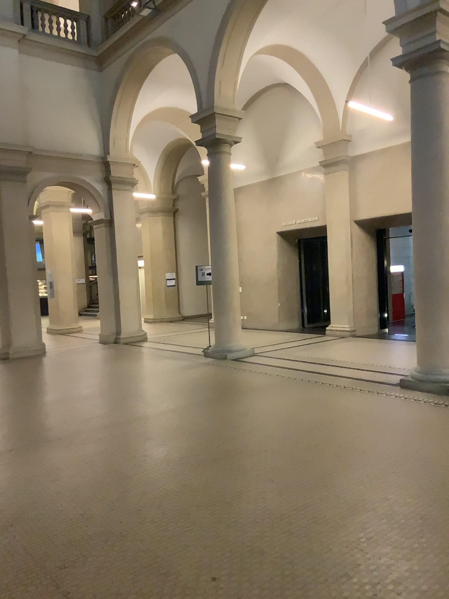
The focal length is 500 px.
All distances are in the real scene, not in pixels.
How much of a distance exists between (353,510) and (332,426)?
1.66 m

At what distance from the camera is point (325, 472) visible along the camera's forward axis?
3811 millimetres

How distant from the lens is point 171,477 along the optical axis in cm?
387

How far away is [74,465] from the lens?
13.6 feet

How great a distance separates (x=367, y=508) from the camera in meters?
3.23

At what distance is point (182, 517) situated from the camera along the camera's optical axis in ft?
10.6

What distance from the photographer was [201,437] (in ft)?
15.6

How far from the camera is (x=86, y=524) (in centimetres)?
319

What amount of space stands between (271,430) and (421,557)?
2234mm

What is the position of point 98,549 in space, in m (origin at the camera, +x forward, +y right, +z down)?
(2.89, -0.73, 1.50)

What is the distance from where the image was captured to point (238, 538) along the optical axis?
295 cm

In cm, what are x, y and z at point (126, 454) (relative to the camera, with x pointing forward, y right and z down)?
(439, -86, 142)

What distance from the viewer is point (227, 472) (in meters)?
3.90

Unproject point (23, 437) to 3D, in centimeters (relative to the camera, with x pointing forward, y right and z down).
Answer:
(487, -197, 142)
